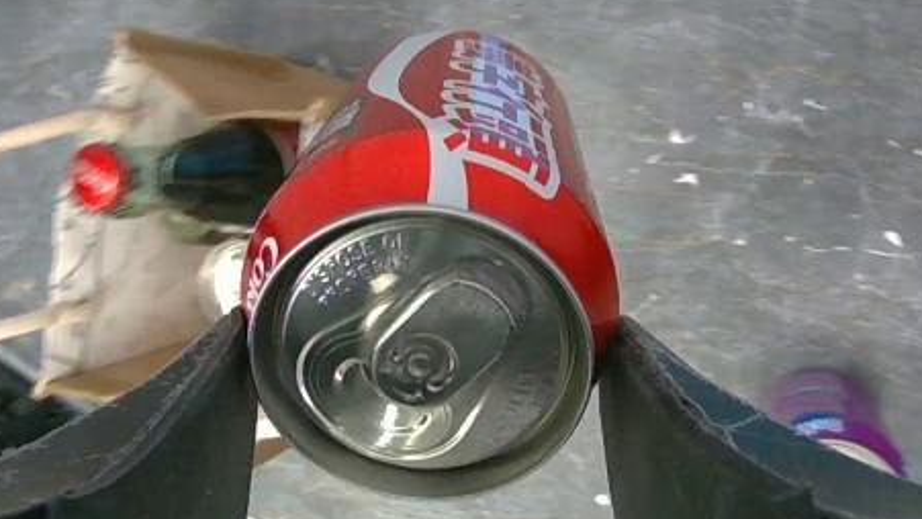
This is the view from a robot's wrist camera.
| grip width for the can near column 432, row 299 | 0.060 meters |
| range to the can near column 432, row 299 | 0.125 meters |
